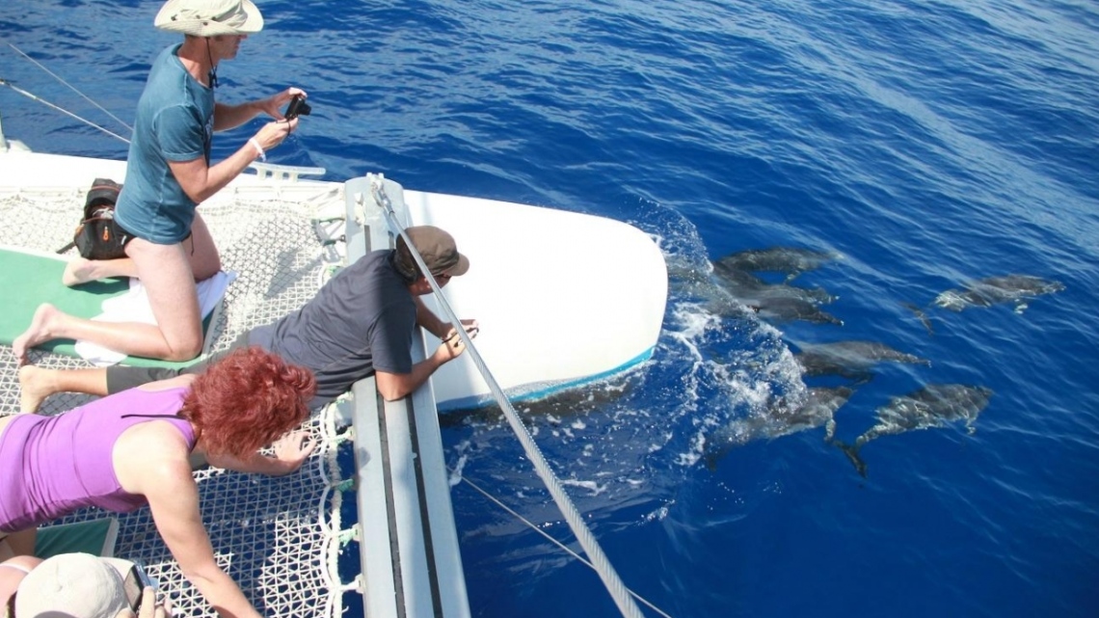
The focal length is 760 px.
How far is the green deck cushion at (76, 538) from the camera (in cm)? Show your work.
Endpoints: (36, 539), (117, 537)
Physical size ≈ 30.6 cm
Size in the image = √((117 - 36)² + (539 - 537)²) = 81 px
Depth = focal length · physical size / size in the image = 760 · 30.6 / 81 = 287.1 cm
